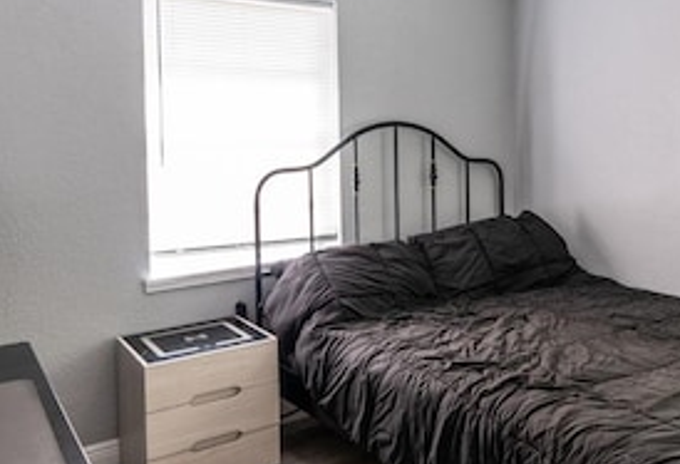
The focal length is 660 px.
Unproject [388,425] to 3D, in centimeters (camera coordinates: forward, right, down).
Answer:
(227, 18, 63)

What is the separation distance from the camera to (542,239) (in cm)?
340

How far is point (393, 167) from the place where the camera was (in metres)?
3.42

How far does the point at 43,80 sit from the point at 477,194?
2245 millimetres

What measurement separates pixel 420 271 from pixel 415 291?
4.3 inches

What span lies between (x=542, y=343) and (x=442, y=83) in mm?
1653

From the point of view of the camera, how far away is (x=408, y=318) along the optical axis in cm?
279

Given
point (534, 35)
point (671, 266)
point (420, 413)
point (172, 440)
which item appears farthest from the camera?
point (534, 35)

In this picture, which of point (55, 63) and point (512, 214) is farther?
point (512, 214)

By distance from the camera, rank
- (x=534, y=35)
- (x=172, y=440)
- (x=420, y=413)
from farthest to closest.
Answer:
1. (x=534, y=35)
2. (x=172, y=440)
3. (x=420, y=413)

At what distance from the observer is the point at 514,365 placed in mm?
2218

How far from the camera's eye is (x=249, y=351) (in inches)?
105

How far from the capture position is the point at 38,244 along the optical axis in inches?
104

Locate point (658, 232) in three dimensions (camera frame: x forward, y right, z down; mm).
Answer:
(3069, 1555, -4)

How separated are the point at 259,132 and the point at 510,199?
1.60 meters

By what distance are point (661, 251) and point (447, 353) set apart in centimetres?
140

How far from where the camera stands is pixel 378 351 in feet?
8.12

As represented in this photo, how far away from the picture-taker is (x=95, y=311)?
2777 millimetres

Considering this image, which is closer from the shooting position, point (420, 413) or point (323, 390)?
point (420, 413)

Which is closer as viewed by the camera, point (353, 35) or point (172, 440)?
point (172, 440)

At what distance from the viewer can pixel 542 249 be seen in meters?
3.36

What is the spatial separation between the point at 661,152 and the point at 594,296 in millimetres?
762

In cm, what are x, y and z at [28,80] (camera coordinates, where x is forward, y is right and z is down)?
(255, -113, -57)
